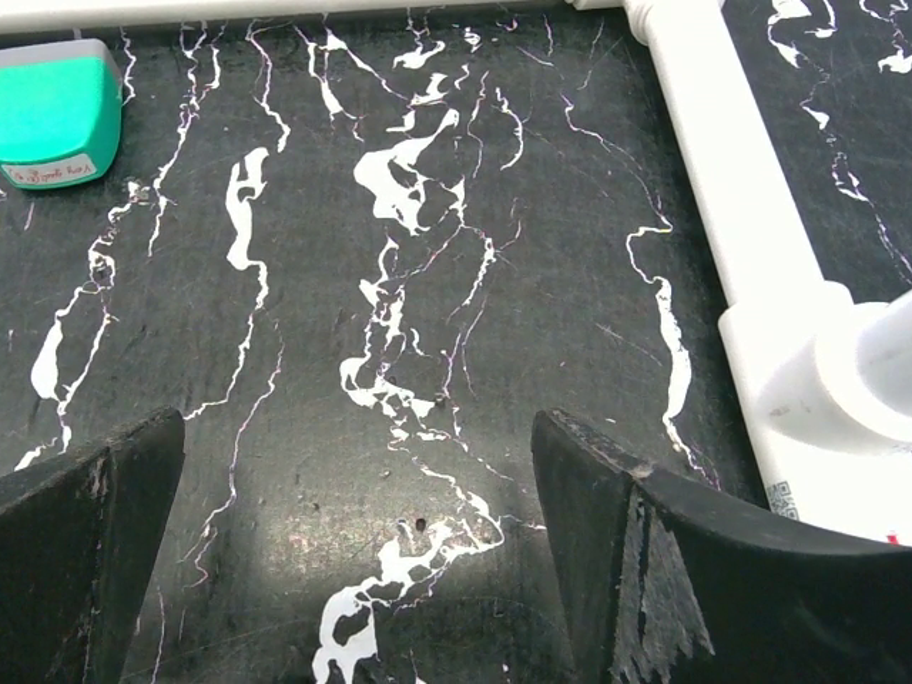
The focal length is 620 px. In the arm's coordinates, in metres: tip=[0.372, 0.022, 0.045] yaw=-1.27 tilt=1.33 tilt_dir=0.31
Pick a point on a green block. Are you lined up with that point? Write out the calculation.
Green block: at (53, 131)
Where the gripper would land if lowered straight down: (363, 460)
Offset right in the picture ≈ -0.106 m
Offset up in the picture ≈ 0.110 m
Picture right, in the arm's axes = (cos(yaw), sin(yaw)) = (cos(-1.27), sin(-1.27)) = (0.296, -0.955)
Picture up, in the arm's axes = (-sin(yaw), cos(yaw)) = (0.955, 0.296)
Move = offset right × picture right + offset up × picture up = -0.106 × (0.296, -0.955) + 0.110 × (0.955, 0.296) = (0.074, 0.134) m
Target = tip + move = (0.372, 0.022) + (0.074, 0.134) = (0.446, 0.156) m
Length of the move = √(0.074² + 0.134²) = 0.153 m
Lined up (within 0.02 m)? 0.153 ≥ 0.02, so no
